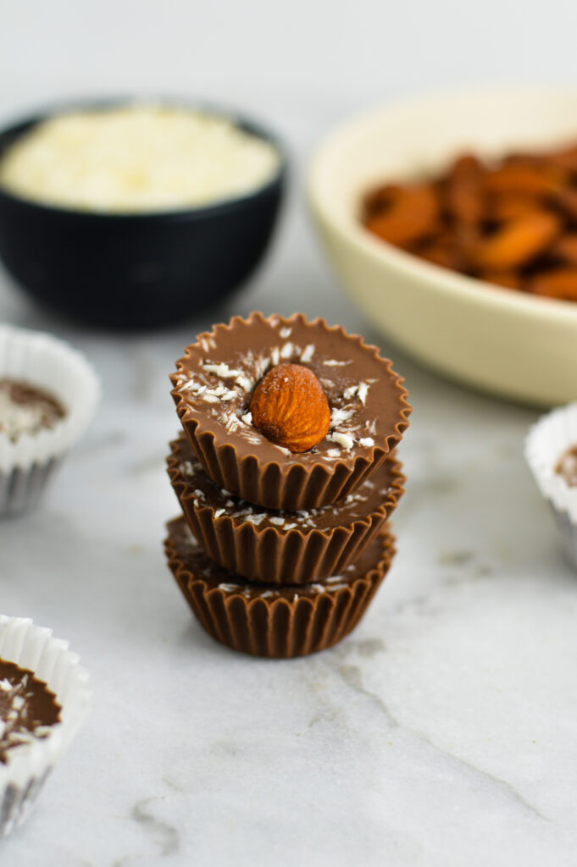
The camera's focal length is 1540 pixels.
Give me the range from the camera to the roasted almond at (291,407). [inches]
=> 12.5
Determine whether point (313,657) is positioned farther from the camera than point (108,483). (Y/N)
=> N.
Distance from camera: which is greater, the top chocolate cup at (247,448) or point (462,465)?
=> point (462,465)
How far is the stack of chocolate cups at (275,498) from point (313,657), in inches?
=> 2.2
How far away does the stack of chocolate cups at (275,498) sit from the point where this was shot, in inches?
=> 12.6
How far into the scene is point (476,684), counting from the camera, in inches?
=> 14.0
